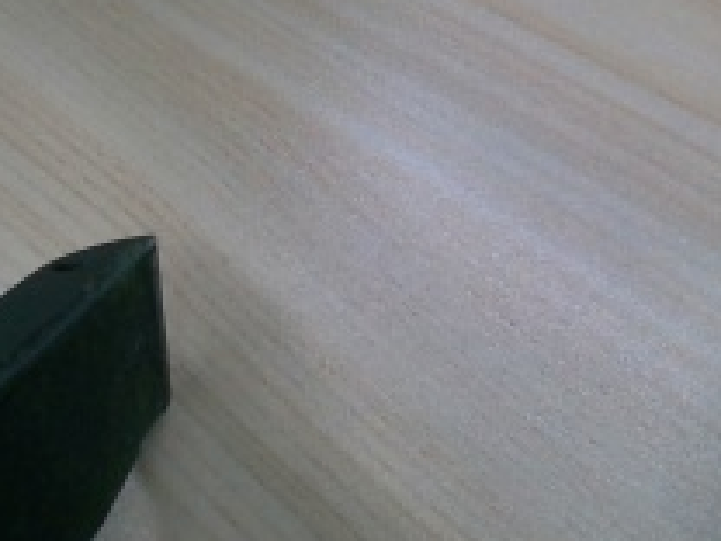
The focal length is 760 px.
The camera sees the spot at (x=161, y=449) at a depth of 10.0 centimeters.
In terms of distance to the camera, between the spot at (x=60, y=317) and the spot at (x=393, y=345) the larger belongs to the spot at (x=393, y=345).
The estimated depth of the spot at (x=261, y=109) from the camera is 12.0 centimeters.
Relative to the camera, the spot at (x=670, y=74) sits at a depth of 11.5 centimeters.
The distance of the spot at (x=379, y=157) from the spot at (x=88, y=36) is about 5.5 centimeters.
